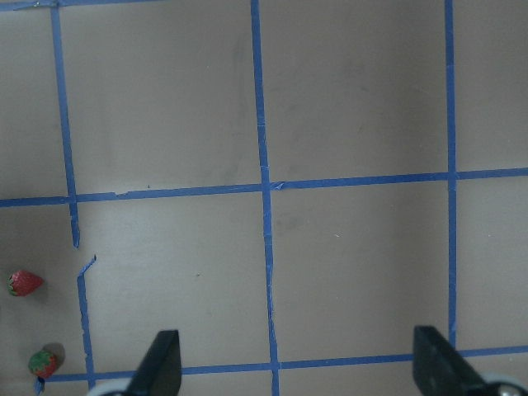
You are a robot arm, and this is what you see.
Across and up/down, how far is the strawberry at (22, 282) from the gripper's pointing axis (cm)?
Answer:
left by 31.2 cm, down by 7.6 cm
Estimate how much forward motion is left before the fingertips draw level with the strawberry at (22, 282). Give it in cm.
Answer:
29.7 cm
